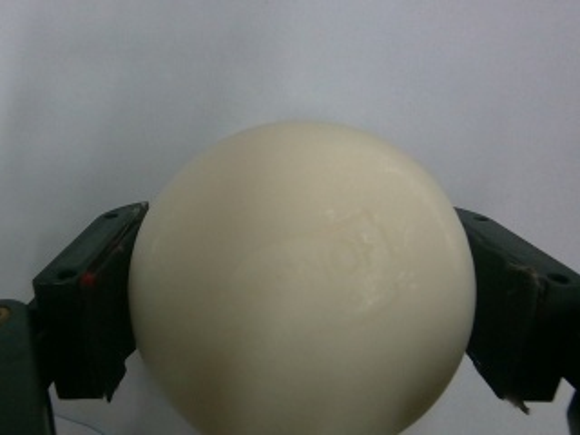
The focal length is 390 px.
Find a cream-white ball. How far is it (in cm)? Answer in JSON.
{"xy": [303, 283], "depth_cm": 6.5}
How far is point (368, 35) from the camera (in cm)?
10.9
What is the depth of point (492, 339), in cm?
7.4
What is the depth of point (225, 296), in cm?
6.6
